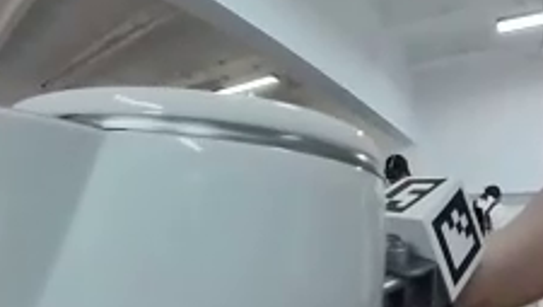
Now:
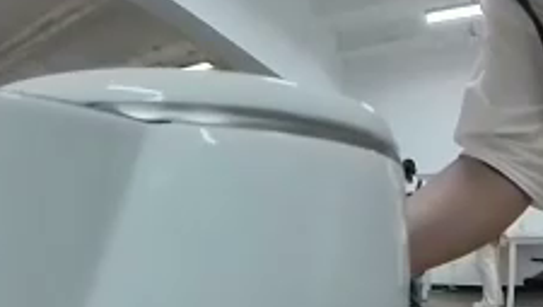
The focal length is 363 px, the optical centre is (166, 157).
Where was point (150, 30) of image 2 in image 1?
[216, 44]
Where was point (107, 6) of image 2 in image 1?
[172, 21]
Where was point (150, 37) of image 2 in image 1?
[216, 51]
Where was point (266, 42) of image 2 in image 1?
[334, 55]
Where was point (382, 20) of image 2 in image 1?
[453, 31]
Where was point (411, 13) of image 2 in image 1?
[482, 22]
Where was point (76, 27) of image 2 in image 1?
[142, 42]
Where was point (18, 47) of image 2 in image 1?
[86, 61]
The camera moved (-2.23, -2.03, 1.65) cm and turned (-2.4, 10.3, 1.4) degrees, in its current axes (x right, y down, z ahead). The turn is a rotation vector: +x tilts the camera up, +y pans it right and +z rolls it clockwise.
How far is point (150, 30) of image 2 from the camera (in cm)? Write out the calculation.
Match in image 1: (216, 44)
Lens distortion: small
Corrected for the turn = (216, 44) rotated by (2.4, -10.3, -1.4) degrees = (148, 28)
Parallax in x = 148 − 150 = -2 px, too small to triangulate
Estimated depth ≈ 489.5 cm
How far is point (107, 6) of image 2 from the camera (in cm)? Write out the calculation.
Match in image 1: (172, 21)
Lens distortion: too large to triangulate
Estimated depth ≈ 435.0 cm
